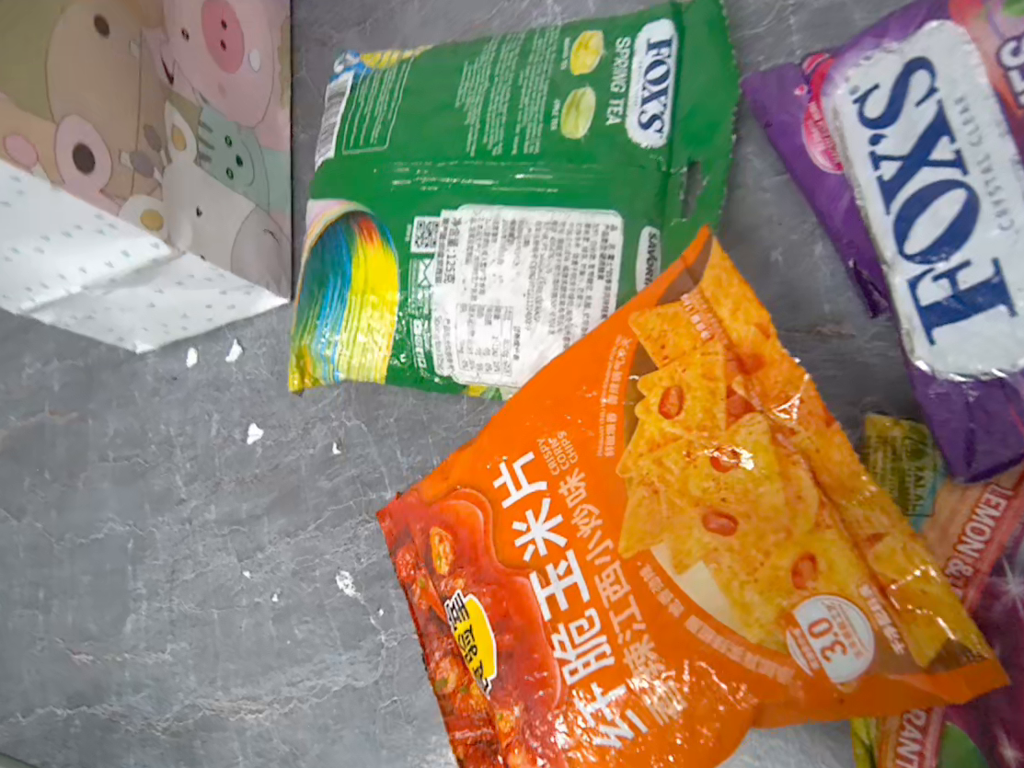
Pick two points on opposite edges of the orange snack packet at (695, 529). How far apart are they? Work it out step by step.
Actual size ≈ 14.4 cm
Opposite edges: (424, 655), (856, 456)
Size in the image = √((856 − 424)² + (655 − 456)²) = 476 px
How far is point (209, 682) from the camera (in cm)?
28.2
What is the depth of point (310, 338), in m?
0.23
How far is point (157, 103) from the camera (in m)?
0.23
